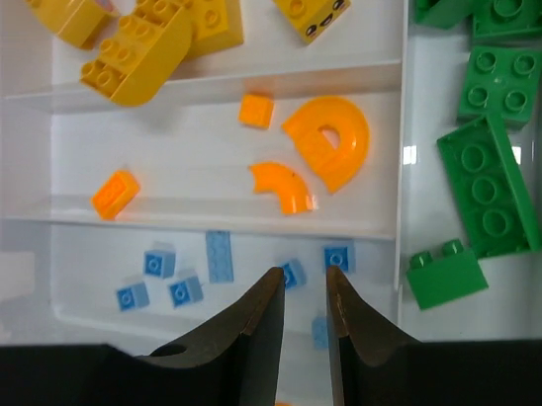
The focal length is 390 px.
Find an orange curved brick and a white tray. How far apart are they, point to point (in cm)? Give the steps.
Orange curved brick: at (337, 166), depth ~ 20.8 cm
White tray: at (401, 70), depth ~ 18.2 cm
Difference in the image plane ~ 5.0 cm
Depth difference = 20.8 - 18.2 = 2.6 cm
Straight-line distance = sqrt(difference in the image plane**2 + depth difference**2) = sqrt(5.0**2 + 2.6**2) = 5.6 cm
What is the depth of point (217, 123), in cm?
24.1
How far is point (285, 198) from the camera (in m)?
0.22
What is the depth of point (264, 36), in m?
0.23
